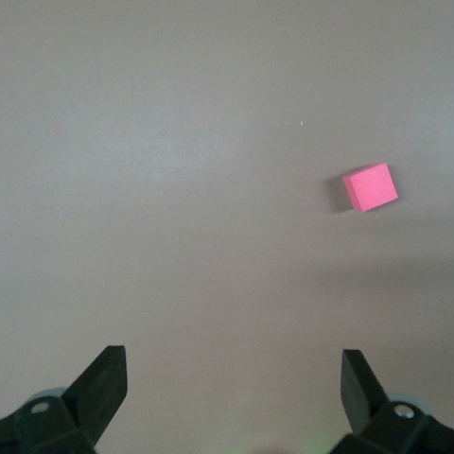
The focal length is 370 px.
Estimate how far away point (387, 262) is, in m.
0.64
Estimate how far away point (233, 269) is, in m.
0.66
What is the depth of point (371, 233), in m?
0.64
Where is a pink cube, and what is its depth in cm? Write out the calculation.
Pixel: (371, 188)
Opposite edges: (364, 169), (378, 206)
Apparent size = sqrt((378 - 364)**2 + (206 - 169)**2) = 40 px
True size ~ 6.2 cm
Distance = focal length * true size / apparent size = 370 * 6.2 / 40 = 57.4 cm
